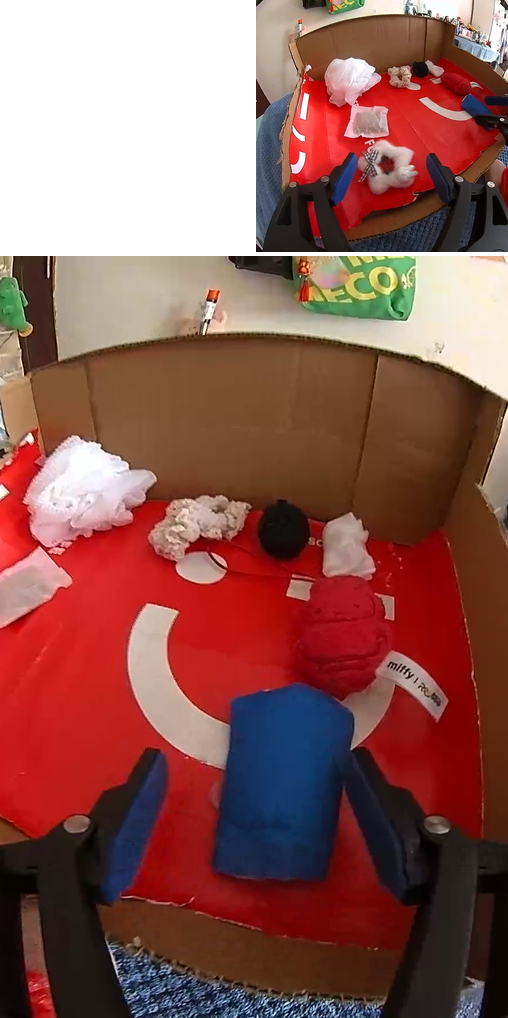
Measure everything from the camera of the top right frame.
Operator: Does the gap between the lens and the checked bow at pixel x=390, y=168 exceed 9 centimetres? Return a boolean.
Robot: True
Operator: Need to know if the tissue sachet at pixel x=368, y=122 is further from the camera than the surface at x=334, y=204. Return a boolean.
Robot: True
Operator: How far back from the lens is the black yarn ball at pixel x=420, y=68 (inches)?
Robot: 9.2 inches
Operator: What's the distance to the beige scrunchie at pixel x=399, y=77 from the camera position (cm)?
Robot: 21.6 centimetres
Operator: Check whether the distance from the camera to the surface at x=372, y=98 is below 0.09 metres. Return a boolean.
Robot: False
